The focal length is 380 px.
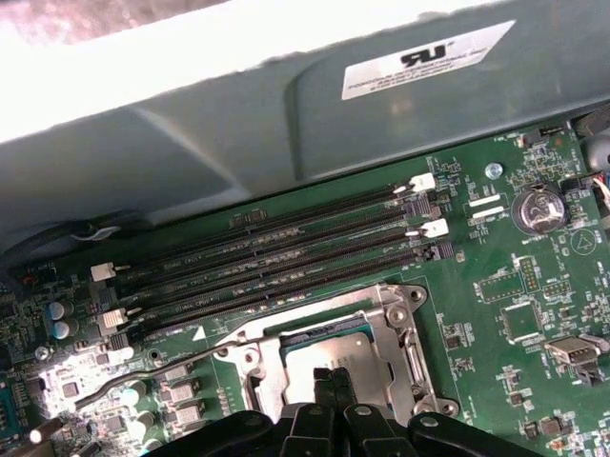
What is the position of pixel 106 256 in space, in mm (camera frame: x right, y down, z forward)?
(-94, 11, 177)

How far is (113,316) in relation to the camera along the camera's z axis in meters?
0.156

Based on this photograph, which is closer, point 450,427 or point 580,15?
point 580,15

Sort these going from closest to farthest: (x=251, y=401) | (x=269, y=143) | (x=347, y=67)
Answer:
(x=347, y=67) < (x=269, y=143) < (x=251, y=401)

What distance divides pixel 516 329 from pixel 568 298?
0.029 m

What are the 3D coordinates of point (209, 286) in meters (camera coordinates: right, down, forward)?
(-0.045, 0.025, 0.175)

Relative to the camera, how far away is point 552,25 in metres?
0.071

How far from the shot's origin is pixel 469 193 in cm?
17.8

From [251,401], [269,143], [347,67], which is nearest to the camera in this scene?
[347,67]

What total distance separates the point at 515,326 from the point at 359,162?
0.107 m

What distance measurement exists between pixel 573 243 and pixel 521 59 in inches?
5.08

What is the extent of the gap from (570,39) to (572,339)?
0.147 meters

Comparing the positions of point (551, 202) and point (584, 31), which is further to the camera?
point (551, 202)

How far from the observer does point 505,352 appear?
17.7 cm

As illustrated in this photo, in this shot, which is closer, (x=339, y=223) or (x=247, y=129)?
(x=247, y=129)

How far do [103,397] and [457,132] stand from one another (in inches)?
7.94

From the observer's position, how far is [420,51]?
2.56 inches

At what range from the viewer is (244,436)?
0.097 metres

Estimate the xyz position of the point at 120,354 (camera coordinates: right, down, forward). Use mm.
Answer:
(-86, 56, 173)

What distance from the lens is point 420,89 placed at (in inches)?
3.42

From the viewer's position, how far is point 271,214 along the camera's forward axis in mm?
177

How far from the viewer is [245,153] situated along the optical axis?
0.096m

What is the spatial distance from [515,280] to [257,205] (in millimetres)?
127
